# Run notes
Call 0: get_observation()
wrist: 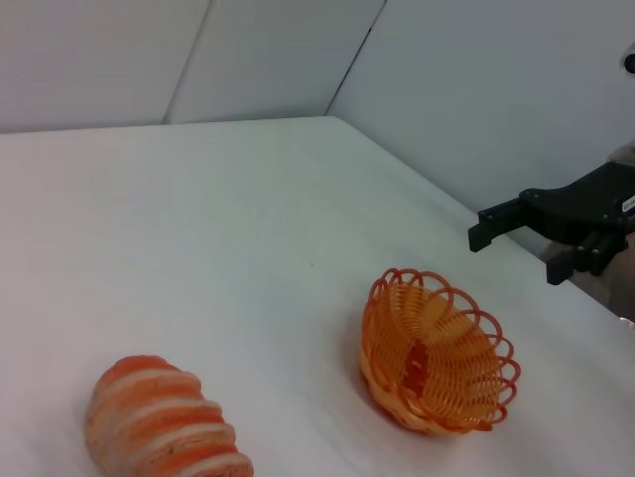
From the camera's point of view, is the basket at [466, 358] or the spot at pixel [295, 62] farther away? spot at pixel [295, 62]
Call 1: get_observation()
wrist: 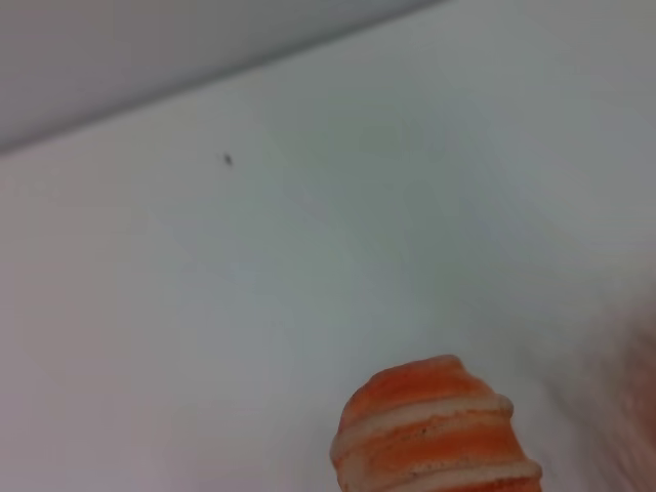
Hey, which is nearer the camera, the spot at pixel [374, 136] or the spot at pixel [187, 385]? spot at pixel [187, 385]
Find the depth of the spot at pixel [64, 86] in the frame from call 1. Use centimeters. 33.5
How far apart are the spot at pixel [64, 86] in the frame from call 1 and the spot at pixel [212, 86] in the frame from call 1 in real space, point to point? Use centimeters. 7.9
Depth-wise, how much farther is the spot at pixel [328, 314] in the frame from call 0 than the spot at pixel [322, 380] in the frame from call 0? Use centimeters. 7.0
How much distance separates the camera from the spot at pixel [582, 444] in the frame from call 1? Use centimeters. 26.4
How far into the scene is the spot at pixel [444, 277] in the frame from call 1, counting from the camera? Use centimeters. 30.3
